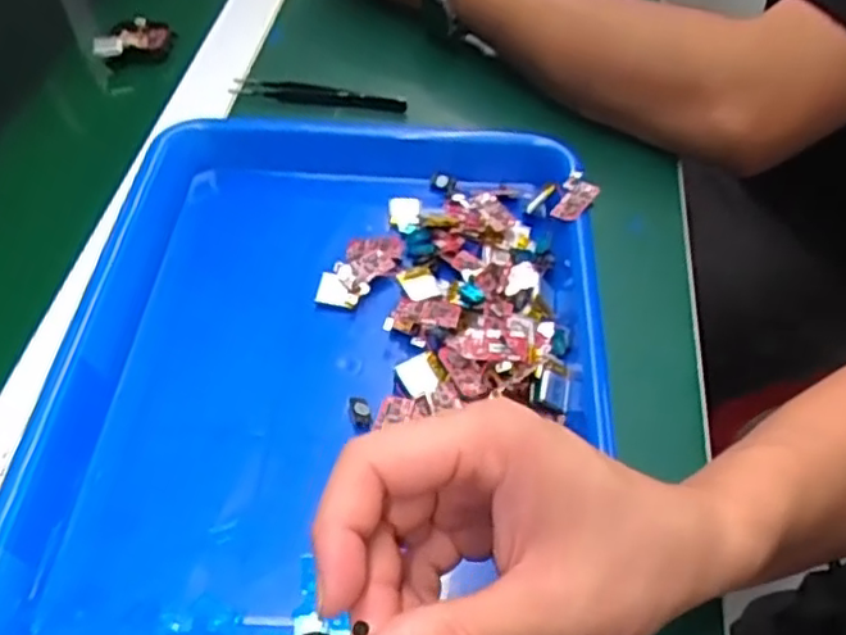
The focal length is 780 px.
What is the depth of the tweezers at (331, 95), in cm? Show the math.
Edge pixels: (237, 87), (407, 104)
True size across the view ≈ 11.6 cm
Size in the image = √((407 − 237)² + (104 − 87)²) = 171 px
Depth = focal length × true size ÷ size in the image = 780 × 11.6 ÷ 171 = 52.9 cm
